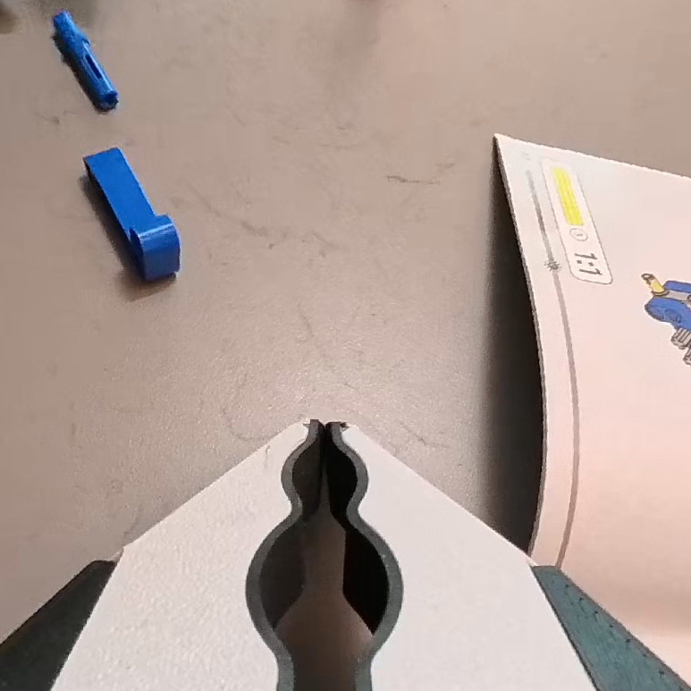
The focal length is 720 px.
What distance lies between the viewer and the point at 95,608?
0.081 m

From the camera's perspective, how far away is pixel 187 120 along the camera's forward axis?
184 millimetres

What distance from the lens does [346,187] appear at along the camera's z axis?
0.612ft

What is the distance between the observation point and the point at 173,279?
0.164 m

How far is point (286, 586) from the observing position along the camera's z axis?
10.1cm

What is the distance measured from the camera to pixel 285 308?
16.7 centimetres

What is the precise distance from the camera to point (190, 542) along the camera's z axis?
94mm
